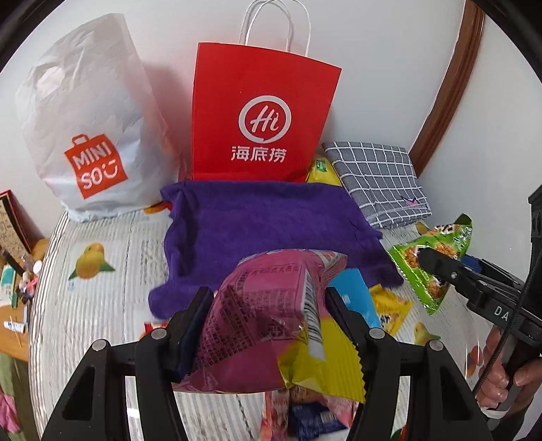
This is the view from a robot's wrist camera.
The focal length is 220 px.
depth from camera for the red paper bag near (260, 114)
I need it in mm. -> The red paper bag near (260, 114) sits about 310 mm away.
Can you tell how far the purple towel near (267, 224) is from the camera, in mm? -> I'd estimate 370 mm.
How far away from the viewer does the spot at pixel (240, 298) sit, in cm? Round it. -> It's about 8 cm away.
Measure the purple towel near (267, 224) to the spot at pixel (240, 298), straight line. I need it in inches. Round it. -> Close to 11 in.
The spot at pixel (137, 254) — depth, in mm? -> It's 272 mm away.
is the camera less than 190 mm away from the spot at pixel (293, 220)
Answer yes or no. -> no
